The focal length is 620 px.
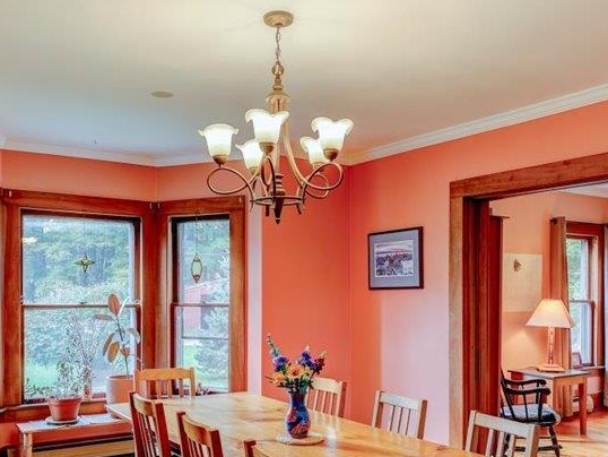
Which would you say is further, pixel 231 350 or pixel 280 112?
pixel 231 350

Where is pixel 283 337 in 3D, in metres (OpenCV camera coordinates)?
(-0.19, 0.90, 4.99)

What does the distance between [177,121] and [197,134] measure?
0.36 metres

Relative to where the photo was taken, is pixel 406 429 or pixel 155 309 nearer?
pixel 406 429

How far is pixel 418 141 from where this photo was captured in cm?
486

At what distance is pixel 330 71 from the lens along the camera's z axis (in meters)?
3.44

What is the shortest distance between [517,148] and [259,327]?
7.45 feet

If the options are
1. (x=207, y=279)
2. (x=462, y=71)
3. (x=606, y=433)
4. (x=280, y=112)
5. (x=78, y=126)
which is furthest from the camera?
(x=606, y=433)

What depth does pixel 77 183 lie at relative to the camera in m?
5.04

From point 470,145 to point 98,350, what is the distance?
335 centimetres

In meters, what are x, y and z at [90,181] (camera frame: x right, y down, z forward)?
(-1.79, -0.37, 5.11)

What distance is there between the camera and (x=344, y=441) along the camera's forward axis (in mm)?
2676

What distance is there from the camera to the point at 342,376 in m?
5.23

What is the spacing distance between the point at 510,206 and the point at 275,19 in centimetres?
453

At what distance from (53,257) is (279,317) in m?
1.91

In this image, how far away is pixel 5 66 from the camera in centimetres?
324

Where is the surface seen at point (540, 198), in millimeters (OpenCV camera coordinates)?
(2512, -279, 7010)

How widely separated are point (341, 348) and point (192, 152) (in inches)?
81.7

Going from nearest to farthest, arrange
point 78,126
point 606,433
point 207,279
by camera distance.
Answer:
point 78,126, point 207,279, point 606,433

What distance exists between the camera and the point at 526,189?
13.7 ft

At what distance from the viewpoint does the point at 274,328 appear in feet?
16.3

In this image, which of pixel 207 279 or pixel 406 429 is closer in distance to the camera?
pixel 406 429

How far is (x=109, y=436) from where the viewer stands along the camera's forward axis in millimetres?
4797
